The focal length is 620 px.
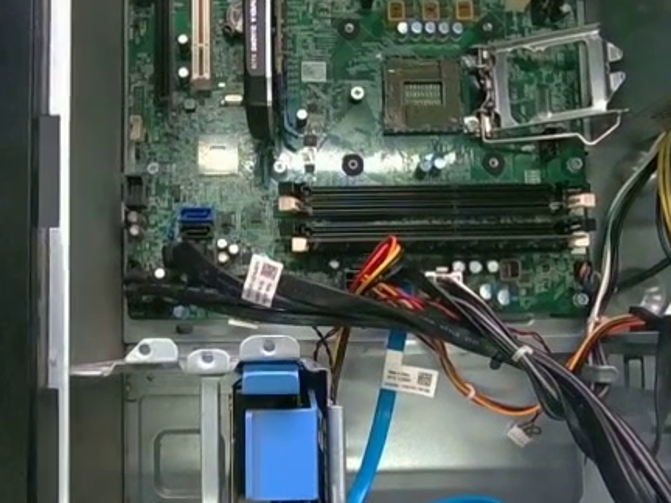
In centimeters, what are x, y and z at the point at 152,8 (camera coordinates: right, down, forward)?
(-9.9, -13.1, 33.5)

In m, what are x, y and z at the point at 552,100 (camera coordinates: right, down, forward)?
(0.116, -0.081, 0.349)

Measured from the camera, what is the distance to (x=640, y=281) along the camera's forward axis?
34.7 cm

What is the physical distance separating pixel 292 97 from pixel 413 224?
94 mm

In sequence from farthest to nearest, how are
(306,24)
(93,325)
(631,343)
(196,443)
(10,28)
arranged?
(306,24) > (196,443) > (631,343) > (93,325) > (10,28)

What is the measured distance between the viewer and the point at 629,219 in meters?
0.353

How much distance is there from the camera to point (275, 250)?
32.4 cm

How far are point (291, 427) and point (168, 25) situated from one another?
9.55 inches

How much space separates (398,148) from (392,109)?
21mm

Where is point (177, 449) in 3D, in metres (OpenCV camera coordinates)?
(-0.085, 0.106, 0.318)

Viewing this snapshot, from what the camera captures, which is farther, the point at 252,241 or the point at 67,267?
the point at 252,241

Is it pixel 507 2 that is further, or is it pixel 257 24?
pixel 507 2

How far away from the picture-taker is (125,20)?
334 millimetres

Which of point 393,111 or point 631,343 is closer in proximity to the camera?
point 631,343

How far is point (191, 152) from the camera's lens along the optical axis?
32.7 cm

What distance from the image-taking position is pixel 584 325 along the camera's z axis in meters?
0.336

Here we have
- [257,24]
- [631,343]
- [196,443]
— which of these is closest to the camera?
[257,24]

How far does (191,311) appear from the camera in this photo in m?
0.316

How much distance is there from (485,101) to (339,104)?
0.253 feet

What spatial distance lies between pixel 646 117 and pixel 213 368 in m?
0.255

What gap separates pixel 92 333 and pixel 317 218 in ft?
0.456

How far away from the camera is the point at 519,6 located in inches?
13.81

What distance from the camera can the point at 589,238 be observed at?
346 millimetres
